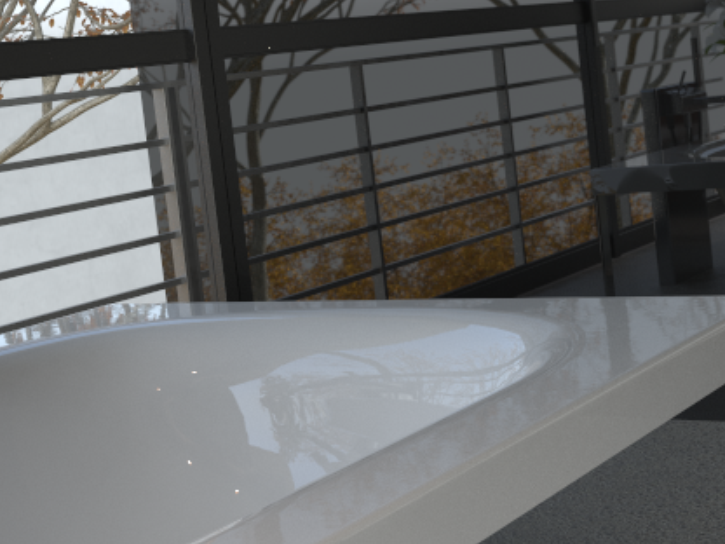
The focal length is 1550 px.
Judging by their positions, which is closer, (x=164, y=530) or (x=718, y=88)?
(x=164, y=530)

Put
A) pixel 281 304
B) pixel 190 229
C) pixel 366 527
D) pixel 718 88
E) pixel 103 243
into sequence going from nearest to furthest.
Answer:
1. pixel 366 527
2. pixel 281 304
3. pixel 718 88
4. pixel 103 243
5. pixel 190 229

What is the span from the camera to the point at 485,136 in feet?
12.8

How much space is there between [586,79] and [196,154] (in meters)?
4.83

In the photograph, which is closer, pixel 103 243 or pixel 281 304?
pixel 281 304

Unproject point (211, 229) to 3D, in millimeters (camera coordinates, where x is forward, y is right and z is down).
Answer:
(4337, -425, -120)

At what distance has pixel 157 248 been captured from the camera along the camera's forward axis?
6160mm

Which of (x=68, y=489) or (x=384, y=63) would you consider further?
(x=384, y=63)

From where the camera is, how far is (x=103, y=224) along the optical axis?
19.1 feet

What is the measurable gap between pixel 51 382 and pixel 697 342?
1.11 metres

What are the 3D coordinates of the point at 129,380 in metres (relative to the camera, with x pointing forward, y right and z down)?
(2.69, -0.41, 0.19)

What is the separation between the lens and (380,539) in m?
1.44

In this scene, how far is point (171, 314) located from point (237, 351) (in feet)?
0.70

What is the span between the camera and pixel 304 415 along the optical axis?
262cm

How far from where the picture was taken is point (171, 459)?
266 centimetres

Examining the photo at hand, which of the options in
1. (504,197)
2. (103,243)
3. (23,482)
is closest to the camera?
(23,482)

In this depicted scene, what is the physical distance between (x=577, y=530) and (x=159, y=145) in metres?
5.53

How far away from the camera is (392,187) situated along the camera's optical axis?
408 cm

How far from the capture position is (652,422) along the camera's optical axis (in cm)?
198

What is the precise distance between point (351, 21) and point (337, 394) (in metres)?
1.70

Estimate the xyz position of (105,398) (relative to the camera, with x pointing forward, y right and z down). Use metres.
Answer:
(2.67, -0.45, 0.22)

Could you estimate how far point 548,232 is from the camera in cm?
387

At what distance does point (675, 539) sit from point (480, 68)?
1426 mm
